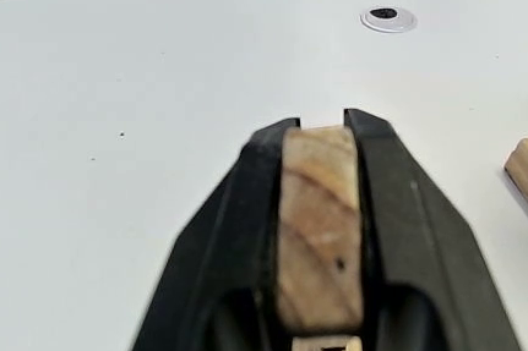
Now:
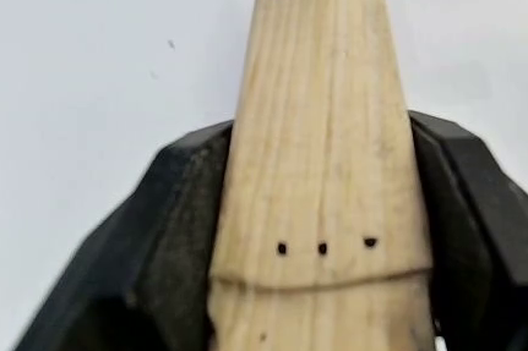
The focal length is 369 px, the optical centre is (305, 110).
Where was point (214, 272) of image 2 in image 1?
moved
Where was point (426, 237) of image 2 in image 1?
on the gripper
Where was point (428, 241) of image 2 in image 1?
on the gripper
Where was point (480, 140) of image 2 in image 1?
on the gripper
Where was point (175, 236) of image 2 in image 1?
on the gripper
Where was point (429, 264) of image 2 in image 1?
on the gripper
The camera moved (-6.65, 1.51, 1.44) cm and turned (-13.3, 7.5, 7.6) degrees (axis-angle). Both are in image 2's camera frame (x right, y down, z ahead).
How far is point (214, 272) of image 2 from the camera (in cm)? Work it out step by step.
Match in image 1: it moved, so can't triangulate
Estimated depth: about 6.8 cm
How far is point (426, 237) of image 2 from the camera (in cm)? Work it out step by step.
Match in image 1: it moves with the camera, so can't triangulate
Estimated depth: about 6.8 cm
